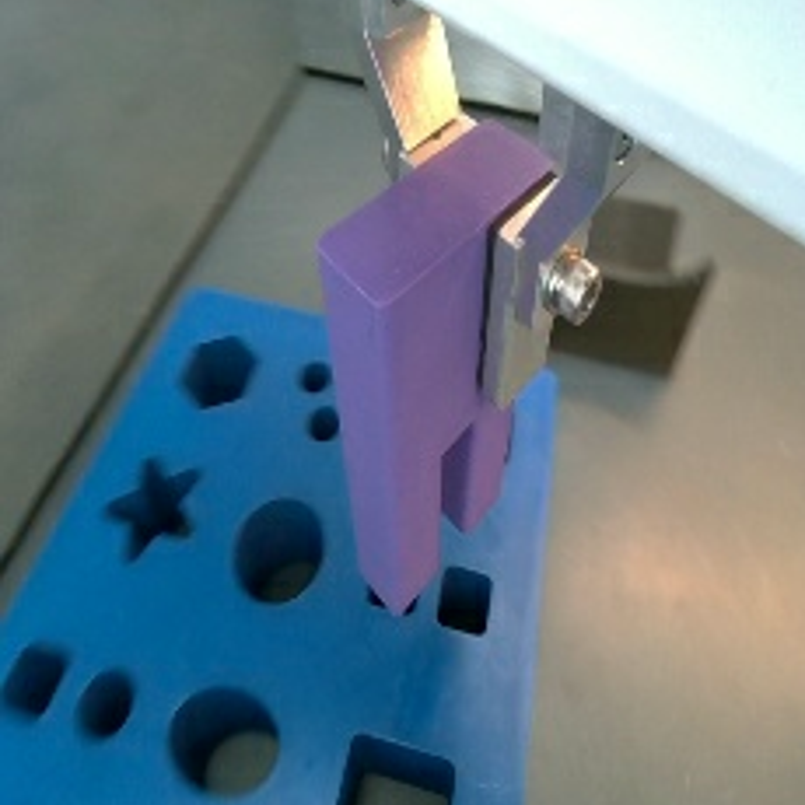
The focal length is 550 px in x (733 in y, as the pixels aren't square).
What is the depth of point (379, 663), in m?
0.238
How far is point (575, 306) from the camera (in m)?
0.119
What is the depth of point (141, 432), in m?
0.289
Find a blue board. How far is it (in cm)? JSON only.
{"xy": [159, 642], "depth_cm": 23.8}
